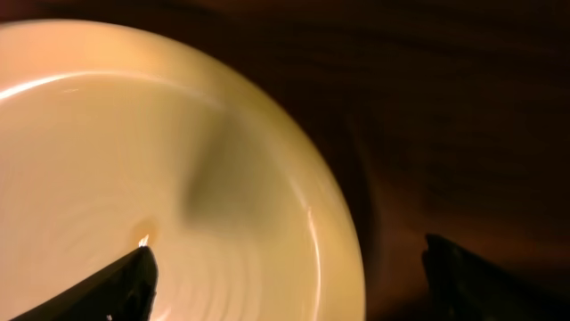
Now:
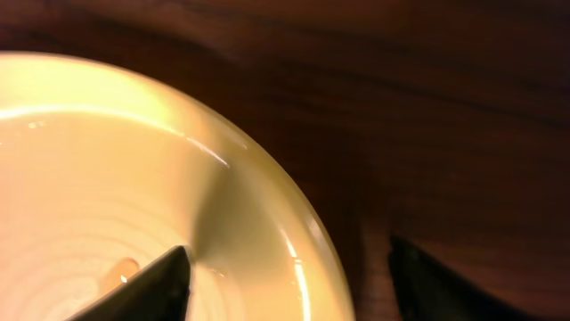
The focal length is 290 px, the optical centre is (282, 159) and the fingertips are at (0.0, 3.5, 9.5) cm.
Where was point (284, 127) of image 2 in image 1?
[289, 83]
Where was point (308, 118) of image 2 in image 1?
[312, 74]
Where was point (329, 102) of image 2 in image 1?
[331, 58]
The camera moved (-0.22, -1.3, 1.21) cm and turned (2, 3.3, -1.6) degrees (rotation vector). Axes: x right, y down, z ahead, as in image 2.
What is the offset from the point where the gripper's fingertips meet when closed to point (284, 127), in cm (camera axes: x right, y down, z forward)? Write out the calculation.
Match in image 1: (289, 83)
Lens distortion: small
With the camera's turn undone = (289, 83) rotated by (-2, -3.3, 1.6) degrees = (274, 94)
Shift in y = 94 - 127 = -33 px
Pixels from centre = 94 - 159 = -65 px
Depth = (focal length * move down - pixels from centre * move ahead) / shift = (290 * (-1.3) - (-65) * 1.21) / (-33) = (-377 - (-78.65)) / (-33) = -298.35 / (-33) = 9.0 cm
Right of the camera = (x - centre x) * depth / focal length = (284 - 282) * 9.0 / 290 = 0.1 cm
Down from the camera = (y - centre y) * depth / focal length = (127 - 159) * 9.0 / 290 = -1.0 cm
From the fingertips = (right, down, depth) - fingertips = (0.1, -1.0, 9.0) - (0.0, 3.5, 9.5) = (0.1, -4.5, -0.5) cm
Is that point where the fingertips would close? no
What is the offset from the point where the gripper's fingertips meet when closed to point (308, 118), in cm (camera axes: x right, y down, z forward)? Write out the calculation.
Match in image 1: (312, 74)
Lens distortion: small
With the camera's turn undone = (312, 74) rotated by (-2, -3.3, 1.6) degrees = (297, 86)
Shift in y = 86 - 118 = -32 px
Pixels from centre = 86 - 159 = -73 px
Depth = (focal length * move down - pixels from centre * move ahead) / shift = (290 * (-1.3) - (-73) * 1.21) / (-32) = (-377 - (-88.33)) / (-32) = -288.67 / (-32) = 9.0 cm
Right of the camera = (x - centre x) * depth / focal length = (308 - 282) * 9.0 / 290 = 0.8 cm
Down from the camera = (y - centre y) * depth / focal length = (118 - 159) * 9.0 / 290 = -1.3 cm
From the fingertips = (right, down, depth) - fingertips = (0.8, -1.3, 9.0) - (0.0, 3.5, 9.5) = (0.8, -4.8, -0.5) cm
Is that point where the fingertips would close? no
